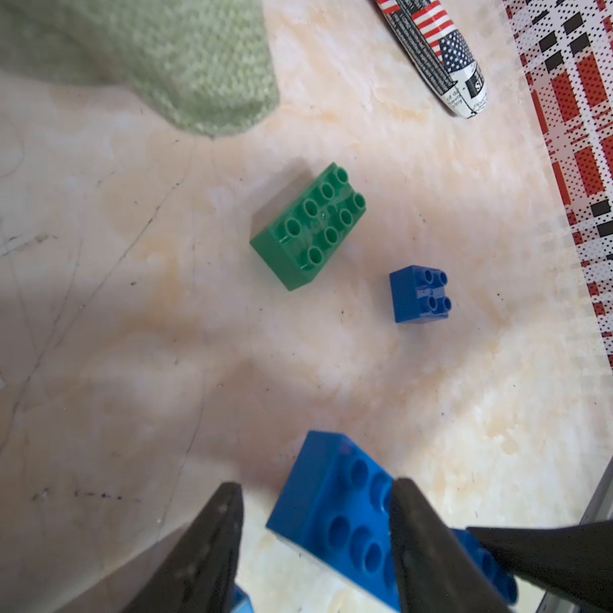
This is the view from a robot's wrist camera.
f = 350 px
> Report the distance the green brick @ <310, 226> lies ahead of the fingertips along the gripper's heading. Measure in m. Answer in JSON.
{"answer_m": 0.107}
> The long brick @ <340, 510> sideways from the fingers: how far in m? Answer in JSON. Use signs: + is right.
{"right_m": 0.008}
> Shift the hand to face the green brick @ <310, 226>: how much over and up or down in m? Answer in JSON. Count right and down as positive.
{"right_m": -0.002, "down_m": -0.043}
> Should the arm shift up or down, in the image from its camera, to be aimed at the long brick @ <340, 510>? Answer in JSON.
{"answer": "down"}
